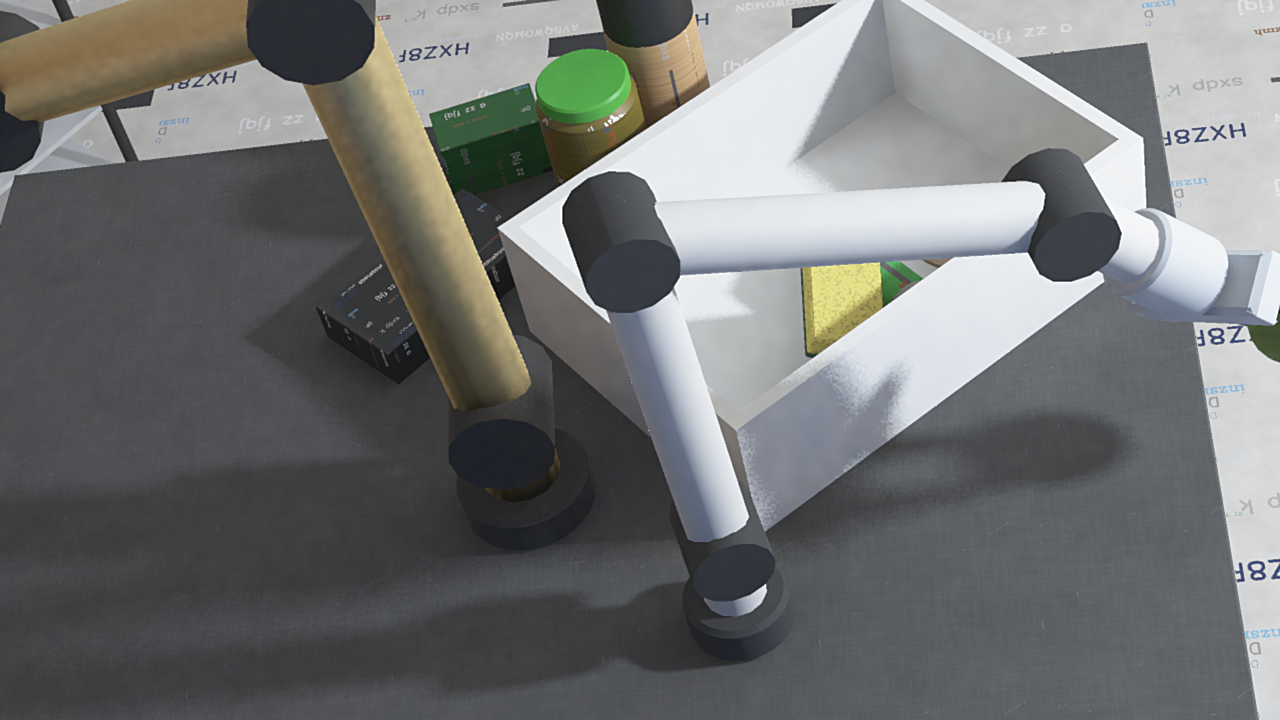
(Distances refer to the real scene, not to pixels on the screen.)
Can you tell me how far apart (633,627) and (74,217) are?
2.400ft

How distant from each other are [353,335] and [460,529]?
0.697 ft

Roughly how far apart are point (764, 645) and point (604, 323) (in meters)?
0.28

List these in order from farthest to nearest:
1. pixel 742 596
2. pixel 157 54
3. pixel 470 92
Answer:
pixel 470 92 → pixel 742 596 → pixel 157 54

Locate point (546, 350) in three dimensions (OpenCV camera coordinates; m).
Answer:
(-0.076, -0.008, 2.003)

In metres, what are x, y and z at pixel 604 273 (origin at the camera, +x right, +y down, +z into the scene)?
(-0.021, -0.051, 1.469)

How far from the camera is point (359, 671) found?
71.55 inches

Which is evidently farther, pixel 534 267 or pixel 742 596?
pixel 534 267

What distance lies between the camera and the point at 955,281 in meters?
1.82

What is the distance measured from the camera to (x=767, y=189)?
207.8 cm

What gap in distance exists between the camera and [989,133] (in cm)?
203.4

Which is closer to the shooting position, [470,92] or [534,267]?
[534,267]

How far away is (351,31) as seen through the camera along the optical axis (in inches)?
59.13

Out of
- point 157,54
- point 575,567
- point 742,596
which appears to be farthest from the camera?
point 575,567

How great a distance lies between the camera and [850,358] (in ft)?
5.87

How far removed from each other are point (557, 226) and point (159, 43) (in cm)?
45.9

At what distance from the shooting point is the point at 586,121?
6.461ft

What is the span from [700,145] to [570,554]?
37.0 cm

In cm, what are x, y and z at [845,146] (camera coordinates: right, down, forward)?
(17.4, -18.1, 209.5)

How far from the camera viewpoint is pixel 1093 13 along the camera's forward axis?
3.41 meters

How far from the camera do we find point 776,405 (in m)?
1.76

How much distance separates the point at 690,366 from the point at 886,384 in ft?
1.00

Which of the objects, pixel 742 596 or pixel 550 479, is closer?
pixel 742 596
